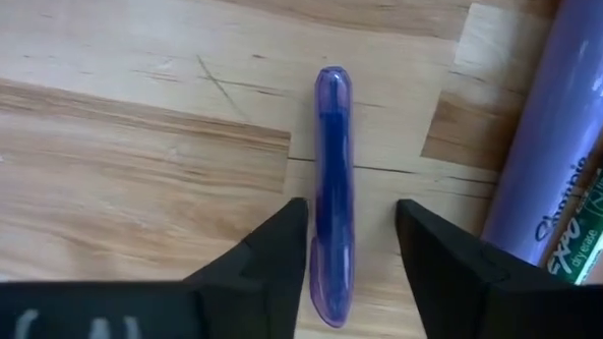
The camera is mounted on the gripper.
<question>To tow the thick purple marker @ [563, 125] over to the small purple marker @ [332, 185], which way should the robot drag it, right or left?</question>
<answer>left</answer>
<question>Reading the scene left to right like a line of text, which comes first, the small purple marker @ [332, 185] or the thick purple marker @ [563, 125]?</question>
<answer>the small purple marker</answer>
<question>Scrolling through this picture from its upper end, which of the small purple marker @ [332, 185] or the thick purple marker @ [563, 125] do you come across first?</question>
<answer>the thick purple marker</answer>
